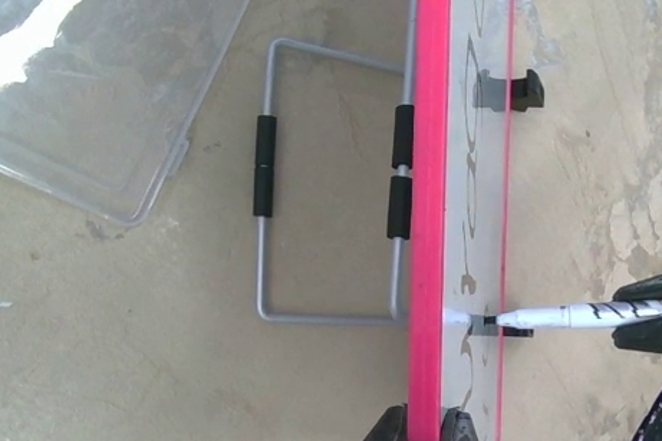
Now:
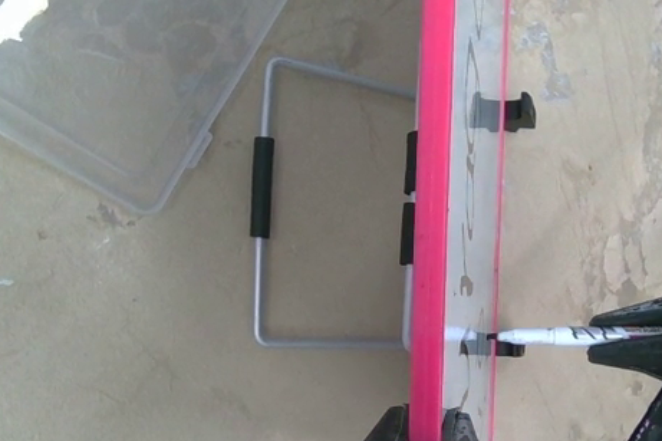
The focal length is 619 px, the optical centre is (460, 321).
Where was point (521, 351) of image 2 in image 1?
[530, 333]
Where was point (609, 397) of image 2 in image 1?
[627, 367]
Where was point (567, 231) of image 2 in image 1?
[568, 202]
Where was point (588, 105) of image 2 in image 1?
[580, 69]
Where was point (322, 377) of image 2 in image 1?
[323, 370]
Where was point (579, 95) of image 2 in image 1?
[570, 59]
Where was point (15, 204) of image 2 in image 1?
[5, 229]
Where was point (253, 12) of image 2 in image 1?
[219, 13]
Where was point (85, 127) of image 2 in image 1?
[64, 146]
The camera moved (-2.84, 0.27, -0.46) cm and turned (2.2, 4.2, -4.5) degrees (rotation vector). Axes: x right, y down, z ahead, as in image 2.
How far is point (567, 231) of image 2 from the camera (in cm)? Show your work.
In image 1: (568, 202)
Lens distortion: small
With the camera's turn undone = (568, 202) rotated by (-2.2, -4.2, 4.5) degrees = (529, 234)
Disparity in x = 529 − 567 = -38 px
Pixels from centre = 529 − 460 = 69 px
Depth = (focal length × move right − pixels from centre × move ahead) / disparity = (619 × (-2.84) − 69 × (-0.46)) / (-38) = (-1757.96 − (-31.74)) / (-38) = -1726.22 / (-38) = 45.4 cm
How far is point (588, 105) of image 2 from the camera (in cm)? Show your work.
In image 1: (580, 69)
Lens distortion: small
With the camera's turn undone = (580, 69) rotated by (-2.2, -4.2, 4.5) degrees = (550, 107)
Disparity in x = 550 − 588 = -38 px
Pixels from centre = 550 − 460 = 90 px
Depth = (focal length × move right − pixels from centre × move ahead) / disparity = (619 × (-2.84) − 90 × (-0.46)) / (-38) = (-1757.96 − (-41.4)) / (-38) = -1716.56 / (-38) = 45.2 cm
